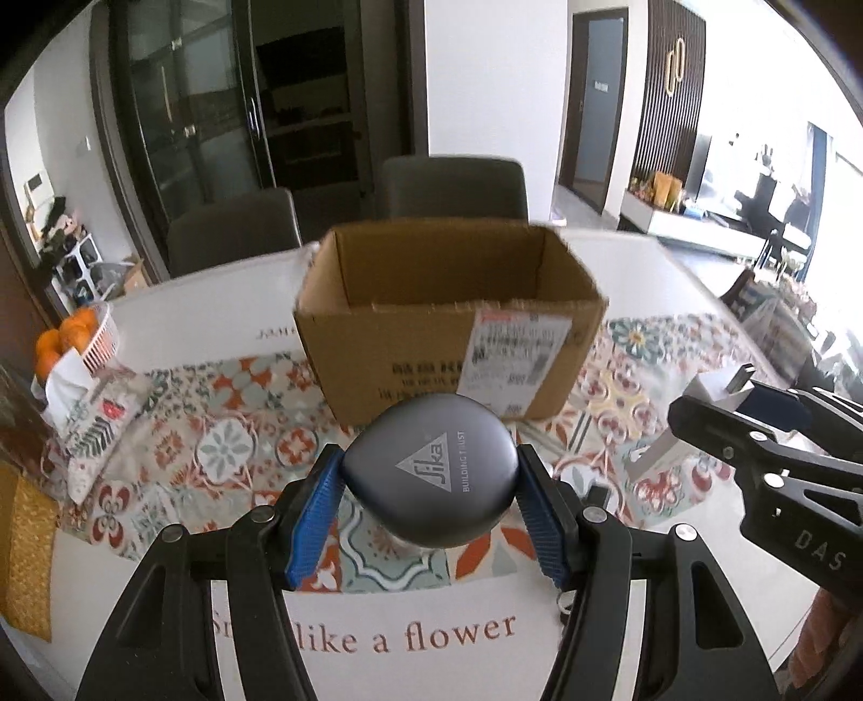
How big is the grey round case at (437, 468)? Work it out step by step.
Real span ≈ 5.2 cm
Edges: (382, 524), (493, 413)
Span in the image = √((493 - 382)² + (524 - 413)²) = 157 px
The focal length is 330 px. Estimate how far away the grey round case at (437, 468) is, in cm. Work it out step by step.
Distance = focal length · real span / span in the image = 330 · 5.2 / 157 = 10.9 cm
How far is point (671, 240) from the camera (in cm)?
201.5
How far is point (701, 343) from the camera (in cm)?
41.7
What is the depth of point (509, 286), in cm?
37.7
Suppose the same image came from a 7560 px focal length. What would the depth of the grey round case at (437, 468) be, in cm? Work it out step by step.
Distance = focal length · real span / span in the image = 7560 · 5.2 / 157 = 250.4 cm
